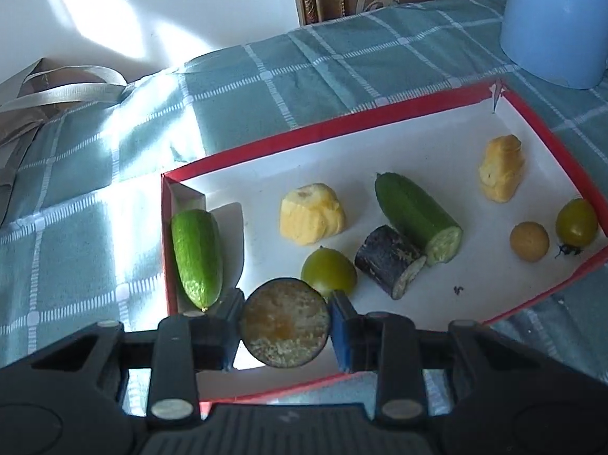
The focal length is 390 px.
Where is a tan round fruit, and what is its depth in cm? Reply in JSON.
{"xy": [530, 240], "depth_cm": 22.8}
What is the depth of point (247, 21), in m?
0.617
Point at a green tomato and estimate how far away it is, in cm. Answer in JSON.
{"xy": [330, 272], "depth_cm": 23.0}
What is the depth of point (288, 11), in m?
0.621
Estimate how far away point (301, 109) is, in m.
0.381
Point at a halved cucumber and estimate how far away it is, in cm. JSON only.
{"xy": [417, 218], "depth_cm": 24.5}
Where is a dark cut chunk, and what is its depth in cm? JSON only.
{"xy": [389, 260], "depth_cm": 22.6}
